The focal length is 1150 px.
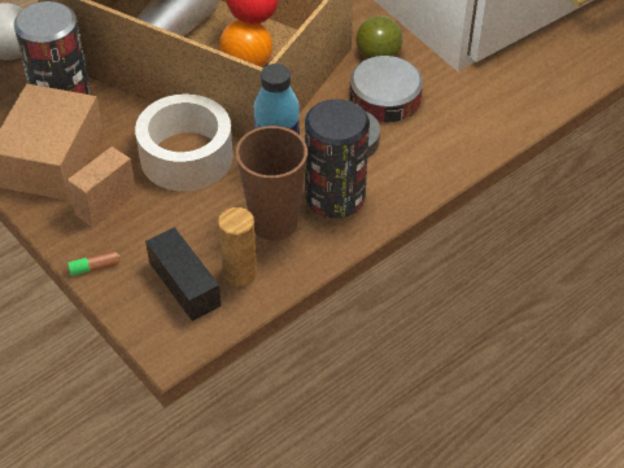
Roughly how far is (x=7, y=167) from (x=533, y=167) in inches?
50.22

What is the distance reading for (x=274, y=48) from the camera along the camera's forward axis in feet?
4.65

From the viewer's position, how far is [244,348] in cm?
116.5

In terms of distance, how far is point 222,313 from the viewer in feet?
3.84

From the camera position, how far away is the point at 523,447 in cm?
187.1

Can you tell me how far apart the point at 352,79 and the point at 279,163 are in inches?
7.23

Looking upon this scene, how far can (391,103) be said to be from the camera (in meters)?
1.31

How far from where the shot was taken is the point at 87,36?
4.370 ft

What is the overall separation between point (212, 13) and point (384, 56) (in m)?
0.23

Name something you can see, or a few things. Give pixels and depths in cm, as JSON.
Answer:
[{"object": "cup", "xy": [182, 5], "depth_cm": 137.9}, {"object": "can", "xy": [52, 47], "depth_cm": 125.8}, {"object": "box", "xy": [101, 187], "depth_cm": 121.2}]

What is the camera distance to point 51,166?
122.5 centimetres

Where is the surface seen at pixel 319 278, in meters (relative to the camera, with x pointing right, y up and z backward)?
(0.008, -0.046, -1.198)

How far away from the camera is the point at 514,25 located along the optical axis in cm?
138.7

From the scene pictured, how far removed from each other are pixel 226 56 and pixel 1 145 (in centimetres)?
25.4

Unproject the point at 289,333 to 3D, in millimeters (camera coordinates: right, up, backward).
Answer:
(-38, -174, -2015)
